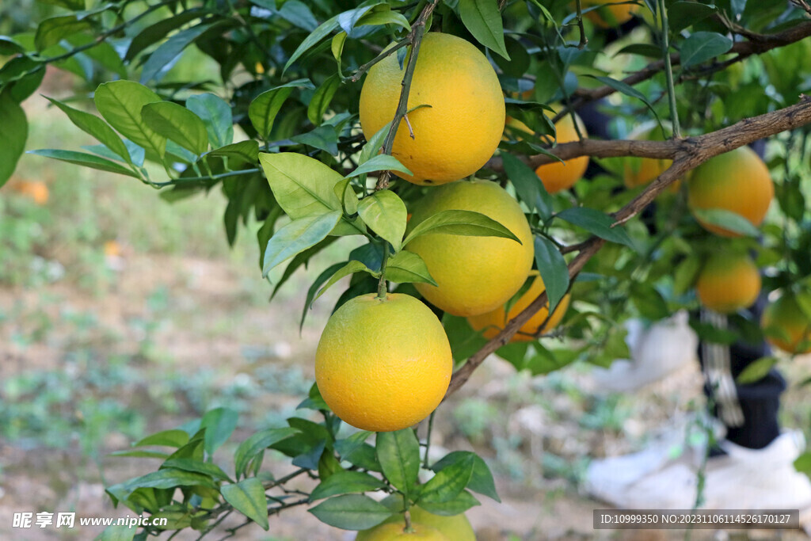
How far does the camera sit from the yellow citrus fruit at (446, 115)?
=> It's roughly 51.1 centimetres from the lens.
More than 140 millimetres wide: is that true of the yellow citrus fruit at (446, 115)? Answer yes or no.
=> No.
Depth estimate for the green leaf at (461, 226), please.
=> The green leaf at (461, 226) sits about 50.5 centimetres away.
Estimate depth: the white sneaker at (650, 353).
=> Around 224.0 centimetres.
